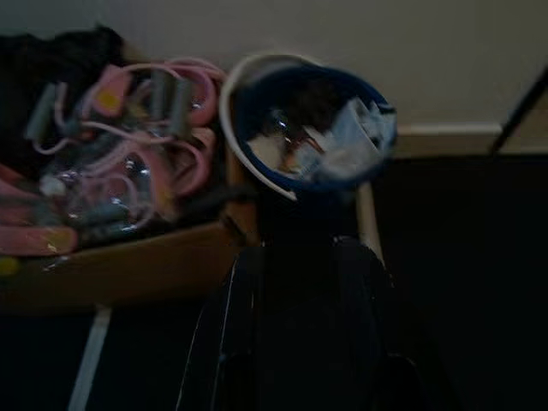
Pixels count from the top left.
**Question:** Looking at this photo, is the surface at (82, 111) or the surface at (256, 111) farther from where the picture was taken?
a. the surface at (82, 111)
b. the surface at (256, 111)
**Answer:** b. the surface at (256, 111)

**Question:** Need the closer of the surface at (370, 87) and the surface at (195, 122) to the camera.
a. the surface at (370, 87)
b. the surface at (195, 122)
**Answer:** b. the surface at (195, 122)

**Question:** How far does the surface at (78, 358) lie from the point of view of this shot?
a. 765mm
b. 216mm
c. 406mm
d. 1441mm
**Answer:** a. 765mm

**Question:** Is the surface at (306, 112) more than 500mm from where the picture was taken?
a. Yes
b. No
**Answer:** a. Yes

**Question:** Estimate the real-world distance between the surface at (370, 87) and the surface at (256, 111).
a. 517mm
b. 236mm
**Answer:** b. 236mm

